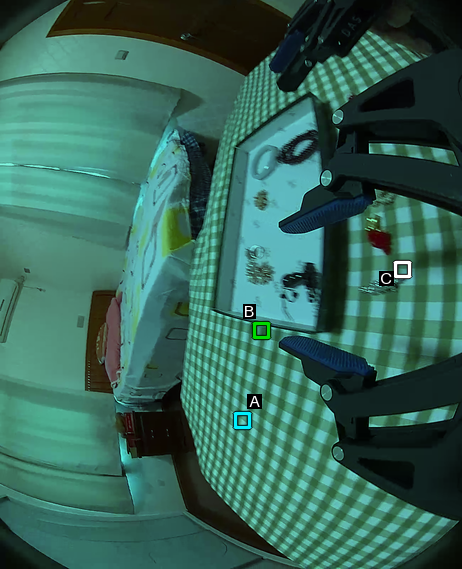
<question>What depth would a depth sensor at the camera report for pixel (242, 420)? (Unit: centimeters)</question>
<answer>30.3</answer>
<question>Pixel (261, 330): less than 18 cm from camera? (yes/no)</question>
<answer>no</answer>
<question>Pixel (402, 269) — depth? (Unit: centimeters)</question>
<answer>14.7</answer>
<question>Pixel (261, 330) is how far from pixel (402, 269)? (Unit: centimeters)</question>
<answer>20.4</answer>
